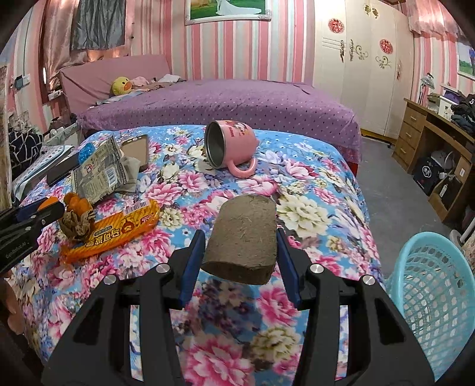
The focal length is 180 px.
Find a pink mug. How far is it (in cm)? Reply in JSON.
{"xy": [232, 142], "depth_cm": 26.4}
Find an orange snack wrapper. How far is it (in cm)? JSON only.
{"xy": [116, 235], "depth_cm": 18.3}
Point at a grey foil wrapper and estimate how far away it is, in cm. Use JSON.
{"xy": [98, 174], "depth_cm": 23.7}
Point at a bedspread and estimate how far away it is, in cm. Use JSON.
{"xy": [312, 208], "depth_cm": 21.4}
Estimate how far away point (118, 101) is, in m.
1.223
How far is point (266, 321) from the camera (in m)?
0.119
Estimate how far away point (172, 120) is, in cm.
97.7
